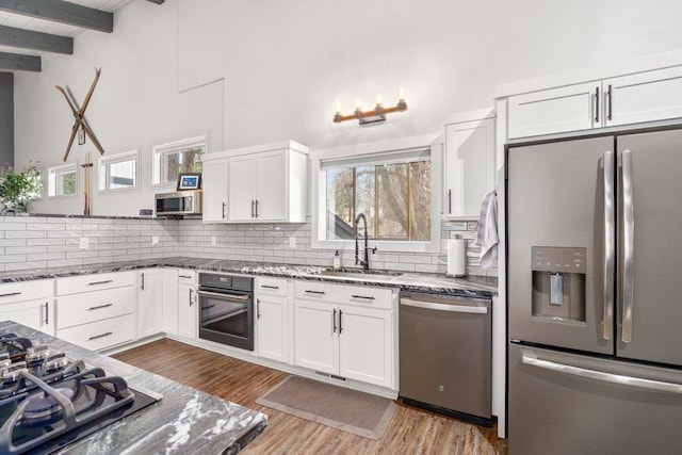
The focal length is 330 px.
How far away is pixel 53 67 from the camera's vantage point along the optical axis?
21.4 ft

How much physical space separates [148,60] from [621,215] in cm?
603

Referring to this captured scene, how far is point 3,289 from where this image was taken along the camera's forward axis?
2676mm

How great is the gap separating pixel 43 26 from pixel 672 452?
9.22m

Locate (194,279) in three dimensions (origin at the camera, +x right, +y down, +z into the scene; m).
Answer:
(-1.60, 0.57, 3.59)

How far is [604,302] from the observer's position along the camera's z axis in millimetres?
1702

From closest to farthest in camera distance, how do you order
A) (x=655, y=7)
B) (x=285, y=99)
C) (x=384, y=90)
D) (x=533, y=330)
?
1. (x=533, y=330)
2. (x=655, y=7)
3. (x=384, y=90)
4. (x=285, y=99)

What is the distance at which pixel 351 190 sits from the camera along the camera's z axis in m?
3.56

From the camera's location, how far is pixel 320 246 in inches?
140

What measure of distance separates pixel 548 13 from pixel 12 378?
3603 mm

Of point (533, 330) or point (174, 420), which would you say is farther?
point (533, 330)

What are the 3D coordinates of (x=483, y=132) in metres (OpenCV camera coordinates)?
(1.07, -0.71, 2.46)

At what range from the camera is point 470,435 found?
7.03 feet

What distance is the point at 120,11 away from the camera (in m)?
5.41

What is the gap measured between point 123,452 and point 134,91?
5957 millimetres

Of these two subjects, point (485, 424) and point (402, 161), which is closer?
point (485, 424)

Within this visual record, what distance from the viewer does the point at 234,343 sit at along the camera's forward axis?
3.27 metres

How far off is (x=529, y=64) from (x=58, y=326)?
467 cm

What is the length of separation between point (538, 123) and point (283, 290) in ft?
7.61

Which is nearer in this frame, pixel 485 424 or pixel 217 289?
pixel 485 424

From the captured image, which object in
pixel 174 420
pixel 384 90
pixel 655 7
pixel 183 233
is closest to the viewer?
pixel 174 420

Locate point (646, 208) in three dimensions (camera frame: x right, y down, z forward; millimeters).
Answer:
(1523, -96, 1640)

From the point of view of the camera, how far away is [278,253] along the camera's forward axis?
384 cm
